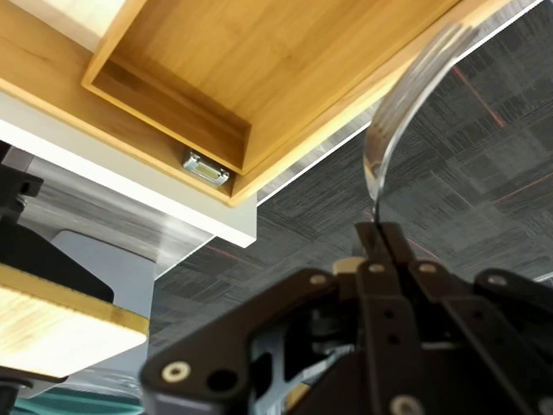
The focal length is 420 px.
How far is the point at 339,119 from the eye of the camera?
0.335m

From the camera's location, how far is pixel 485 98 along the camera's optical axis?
1324 mm

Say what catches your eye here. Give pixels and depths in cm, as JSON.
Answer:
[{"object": "wooden board", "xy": [46, 323], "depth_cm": 39.6}, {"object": "fork", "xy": [381, 144], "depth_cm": 15.8}]

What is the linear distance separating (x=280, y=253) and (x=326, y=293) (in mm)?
1883

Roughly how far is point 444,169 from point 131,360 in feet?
4.636

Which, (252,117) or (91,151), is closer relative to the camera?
(91,151)

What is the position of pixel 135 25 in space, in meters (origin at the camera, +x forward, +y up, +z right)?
(0.346, 0.146, -0.112)

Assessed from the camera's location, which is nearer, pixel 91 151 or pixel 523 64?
pixel 91 151

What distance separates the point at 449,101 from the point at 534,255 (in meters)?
1.212

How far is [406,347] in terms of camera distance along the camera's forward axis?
8.5 cm

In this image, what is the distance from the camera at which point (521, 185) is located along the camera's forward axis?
1657mm

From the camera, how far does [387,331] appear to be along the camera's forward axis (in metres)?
0.091

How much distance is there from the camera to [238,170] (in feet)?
1.308

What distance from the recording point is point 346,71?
1.105 ft

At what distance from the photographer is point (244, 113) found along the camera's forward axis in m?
0.416

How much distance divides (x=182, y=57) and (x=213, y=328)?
0.320 m

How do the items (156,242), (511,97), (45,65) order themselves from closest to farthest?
(45,65)
(511,97)
(156,242)

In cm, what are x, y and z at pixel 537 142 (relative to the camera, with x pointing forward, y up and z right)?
(147.4, 23.6, 94.4)
